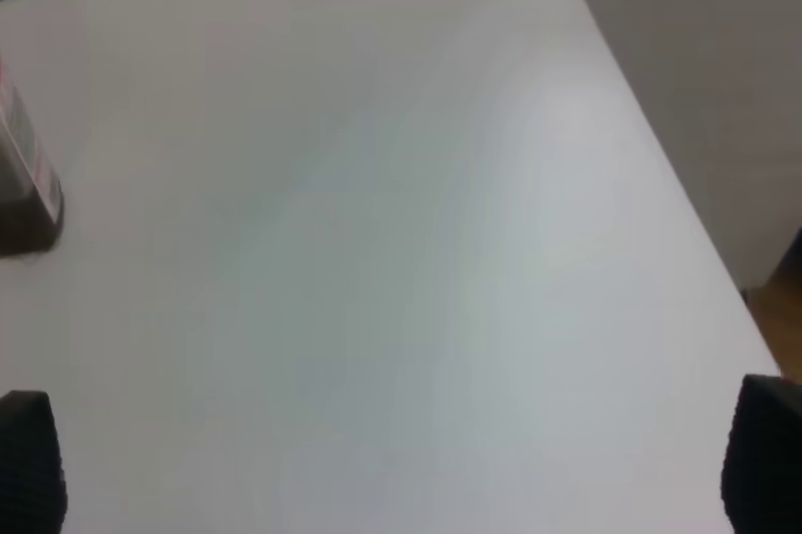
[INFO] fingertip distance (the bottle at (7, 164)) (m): 0.358
